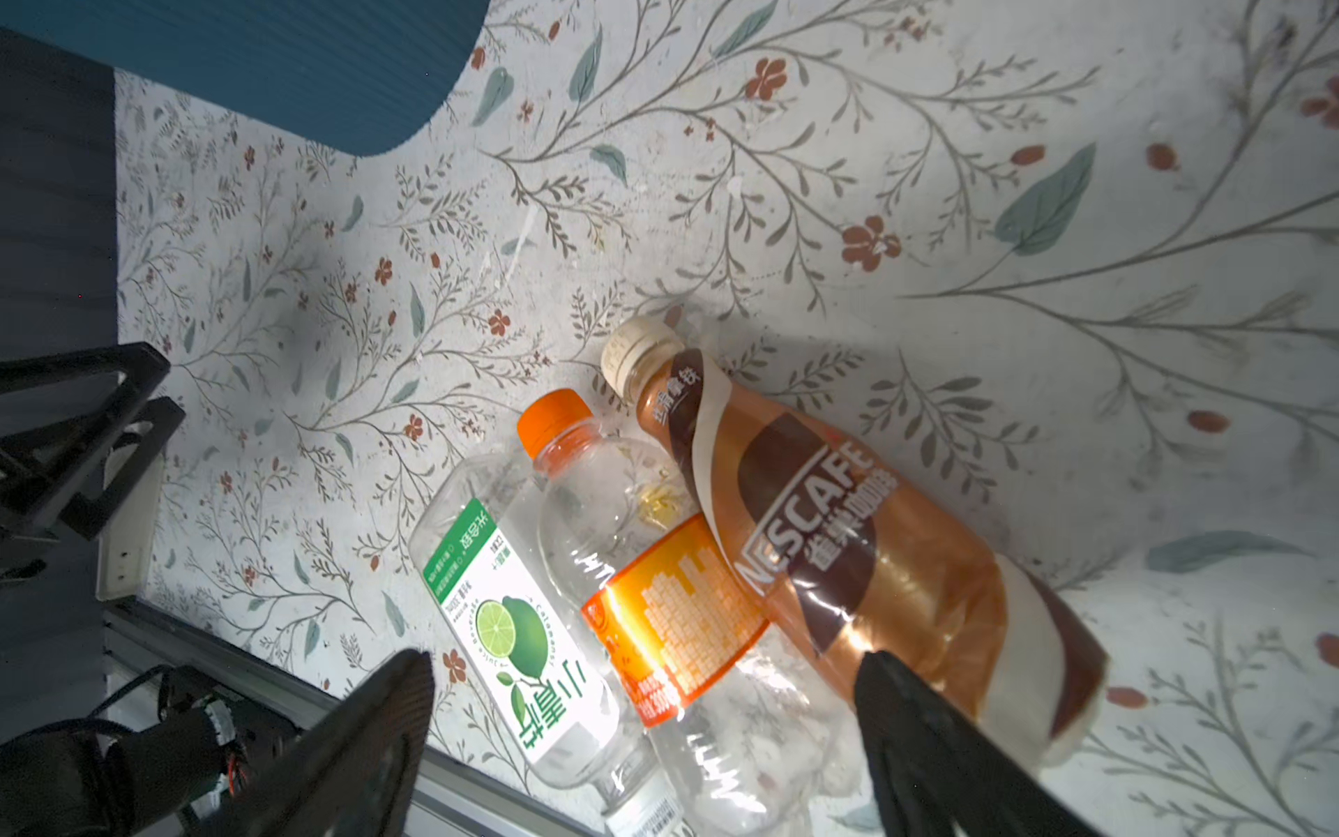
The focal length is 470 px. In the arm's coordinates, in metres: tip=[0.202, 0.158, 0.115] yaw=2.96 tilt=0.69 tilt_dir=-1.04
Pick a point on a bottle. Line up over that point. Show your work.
Bottle: pixel (862, 568)
Where the gripper would land: (733, 586)
Gap right in the picture ≈ 0.038 m
Gap up in the picture ≈ 0.013 m
Picture right, in the arm's axes = (cos(yaw), sin(yaw)) = (cos(2.96), sin(2.96)) = (-0.984, 0.181)
Picture up, in the arm's axes = (-sin(yaw), cos(yaw)) = (-0.181, -0.984)
Move = gap right × picture right + gap up × picture up = 0.038 × (-0.984, 0.181) + 0.013 × (-0.181, -0.984) = (-0.040, -0.006) m
Target = tip + move = (0.202, 0.158) + (-0.040, -0.006) = (0.162, 0.152) m
Distance to move = √((-0.040)² + (-0.006)²) = 0.040 m
Lined up already (within 0.02 m)? 0.040 ≥ 0.02, so no
